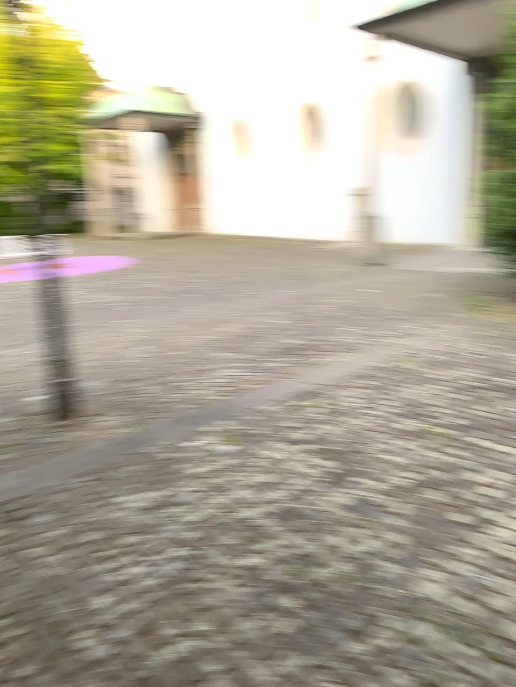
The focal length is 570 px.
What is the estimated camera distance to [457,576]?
2223 millimetres

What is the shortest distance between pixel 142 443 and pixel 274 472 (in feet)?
3.32

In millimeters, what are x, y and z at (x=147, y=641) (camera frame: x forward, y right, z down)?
(1984, -385, 1041)

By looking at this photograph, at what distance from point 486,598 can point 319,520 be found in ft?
2.63

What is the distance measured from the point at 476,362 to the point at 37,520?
3.65 meters

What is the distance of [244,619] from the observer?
206 cm

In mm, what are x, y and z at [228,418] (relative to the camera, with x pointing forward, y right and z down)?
(4074, -218, 550)

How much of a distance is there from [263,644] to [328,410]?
225cm

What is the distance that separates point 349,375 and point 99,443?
82.7 inches

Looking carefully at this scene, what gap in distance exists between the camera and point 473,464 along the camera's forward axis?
3.12 metres

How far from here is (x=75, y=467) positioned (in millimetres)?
3422

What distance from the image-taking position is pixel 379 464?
10.5 ft

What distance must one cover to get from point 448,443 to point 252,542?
1.47 metres

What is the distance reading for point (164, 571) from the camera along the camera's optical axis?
2375 millimetres

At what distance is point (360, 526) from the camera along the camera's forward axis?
2.61 metres

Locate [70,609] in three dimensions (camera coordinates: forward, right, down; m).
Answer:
(2.19, -0.72, 1.03)

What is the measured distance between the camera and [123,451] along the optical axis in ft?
11.9

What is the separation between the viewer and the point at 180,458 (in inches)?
136
